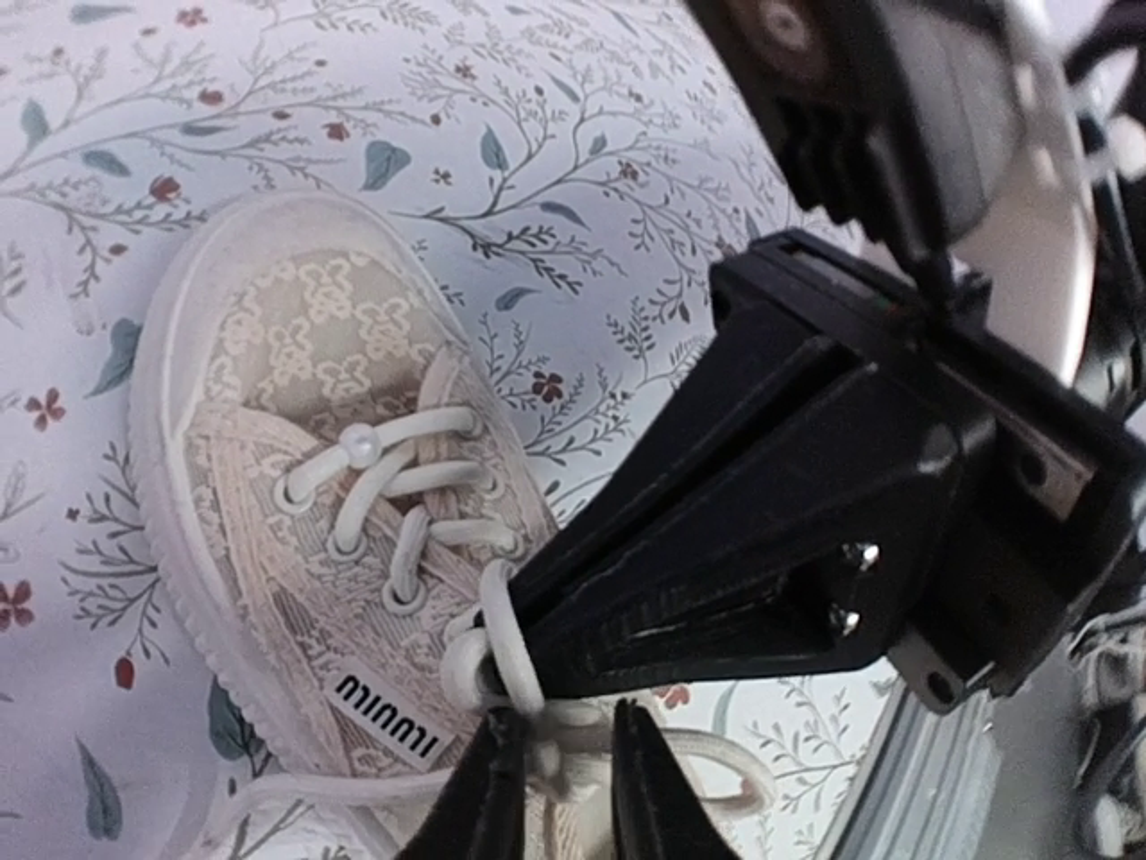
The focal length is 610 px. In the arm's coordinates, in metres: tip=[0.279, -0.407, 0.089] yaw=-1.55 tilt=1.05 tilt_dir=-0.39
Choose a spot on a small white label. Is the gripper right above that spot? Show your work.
Small white label: at (355, 690)
Where the gripper would land: (540, 729)
Offset right in the image ≈ -0.029 m
Offset up in the image ≈ 0.005 m
Image right, in the arm's axes = (cos(yaw), sin(yaw)) = (cos(-1.55), sin(-1.55)) = (0.021, -1.000)
Image up, in the arm's axes = (-sin(yaw), cos(yaw)) = (1.000, 0.021)
Move = offset right · image right + offset up · image up = -0.029 · (0.021, -1.000) + 0.005 · (1.000, 0.021) = (0.004, 0.029) m
New position = tip + move = (0.279, -0.407) + (0.004, 0.029) = (0.283, -0.378) m
Length of the move = √(0.004² + 0.029²) = 0.029 m
Lined up (within 0.02 m)? 0.029 ≥ 0.02, so no
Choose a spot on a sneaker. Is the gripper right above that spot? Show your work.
Sneaker: at (332, 473)
Where the gripper would land: (540, 729)
Offset right in the image ≈ -0.038 m
Offset up in the image ≈ 0.048 m
Image right, in the arm's axes = (cos(yaw), sin(yaw)) = (cos(-1.55), sin(-1.55)) = (0.021, -1.000)
Image up, in the arm's axes = (-sin(yaw), cos(yaw)) = (1.000, 0.021)
Move = offset right · image right + offset up · image up = -0.038 · (0.021, -1.000) + 0.048 · (1.000, 0.021) = (0.047, 0.039) m
New position = tip + move = (0.279, -0.407) + (0.047, 0.039) = (0.326, -0.368) m
Length of the move = √(0.047² + 0.039²) = 0.061 m
Lined up (within 0.02 m)? 0.061 ≥ 0.02, so no
